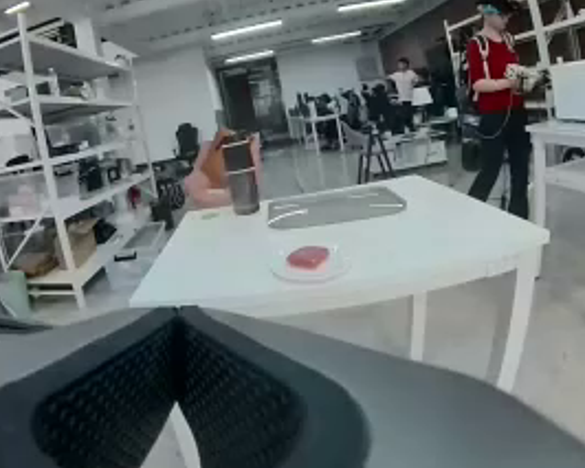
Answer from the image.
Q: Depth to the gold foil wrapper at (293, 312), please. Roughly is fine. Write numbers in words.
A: not found
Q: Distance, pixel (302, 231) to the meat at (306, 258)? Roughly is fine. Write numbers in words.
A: twenty centimetres
